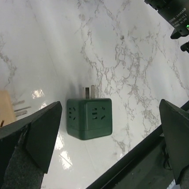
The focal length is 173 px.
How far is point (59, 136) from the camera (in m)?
0.271
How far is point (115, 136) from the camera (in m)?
0.340
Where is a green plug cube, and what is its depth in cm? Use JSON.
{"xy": [89, 118], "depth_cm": 24.2}
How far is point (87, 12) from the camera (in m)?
0.314
